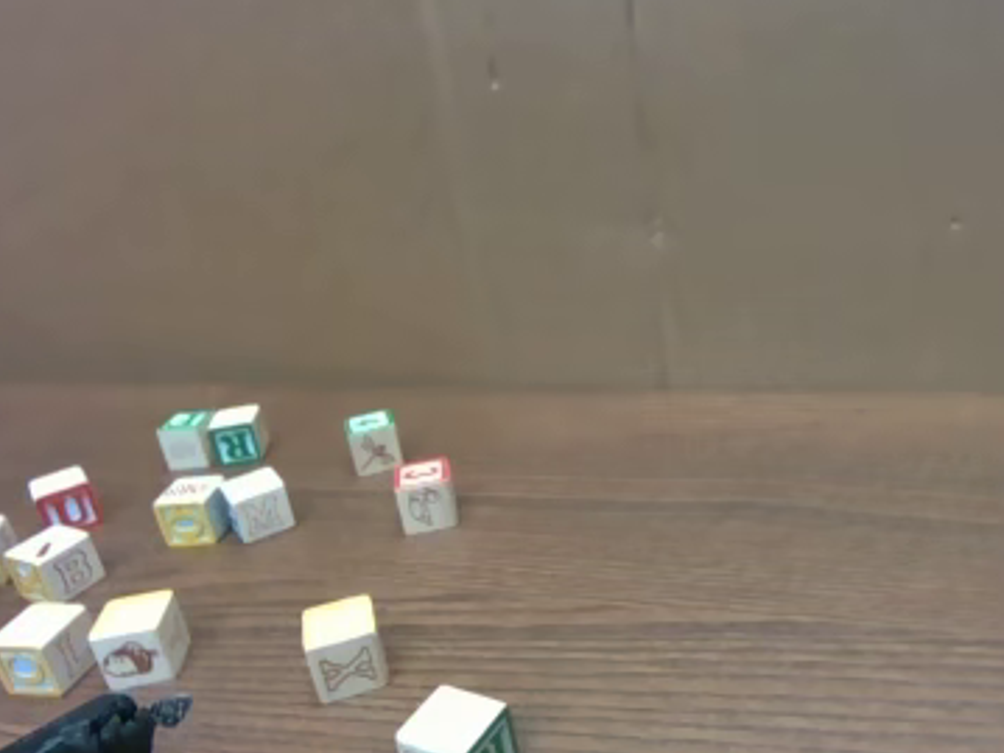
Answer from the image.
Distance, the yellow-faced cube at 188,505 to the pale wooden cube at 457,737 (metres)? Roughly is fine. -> 0.28 metres
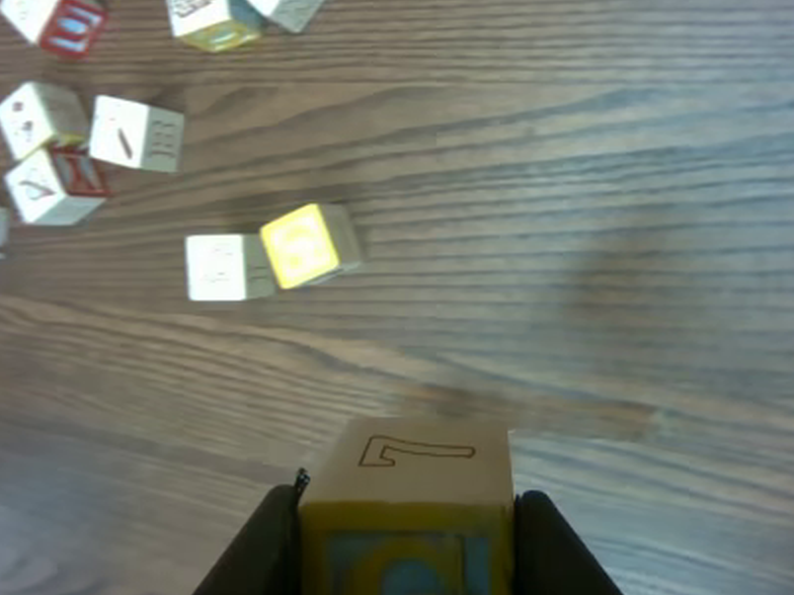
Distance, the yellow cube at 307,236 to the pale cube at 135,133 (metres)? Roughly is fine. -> 0.10 metres
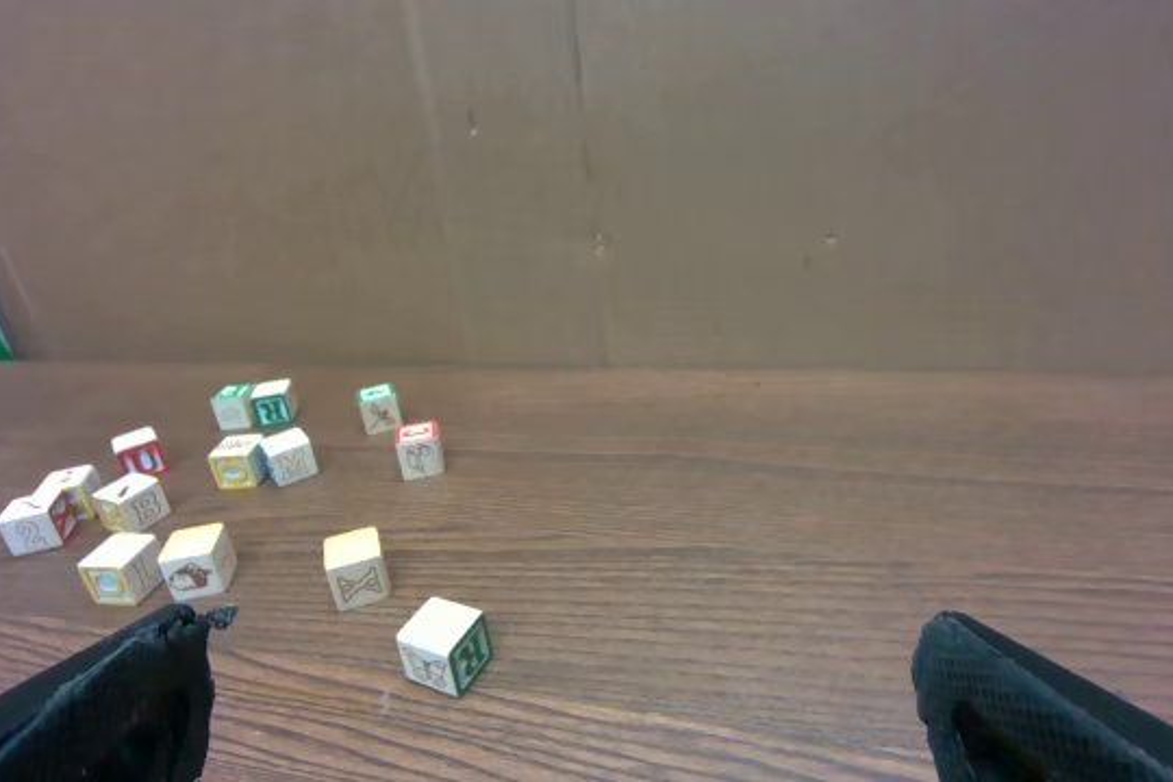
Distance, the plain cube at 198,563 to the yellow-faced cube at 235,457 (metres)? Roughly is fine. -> 0.13 metres
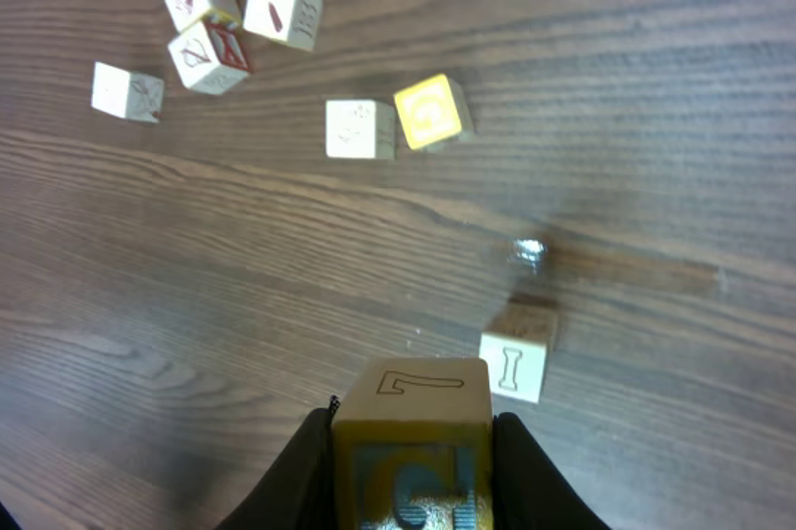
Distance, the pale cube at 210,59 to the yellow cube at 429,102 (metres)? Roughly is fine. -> 0.14 metres
